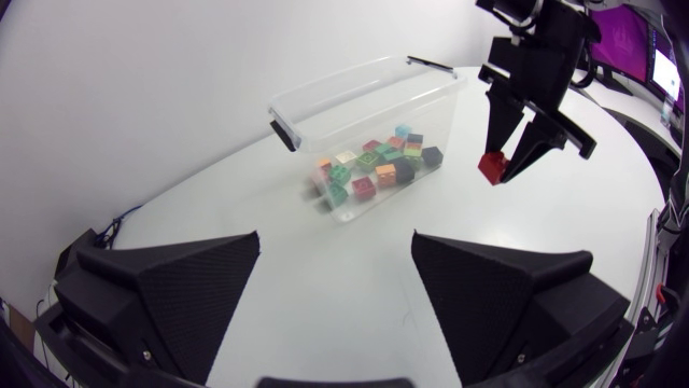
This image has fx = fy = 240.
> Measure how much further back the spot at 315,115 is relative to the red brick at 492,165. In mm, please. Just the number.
202
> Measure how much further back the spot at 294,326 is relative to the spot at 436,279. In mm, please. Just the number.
191
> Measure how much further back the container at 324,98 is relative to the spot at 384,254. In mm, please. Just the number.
90
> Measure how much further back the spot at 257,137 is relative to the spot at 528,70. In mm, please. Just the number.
506
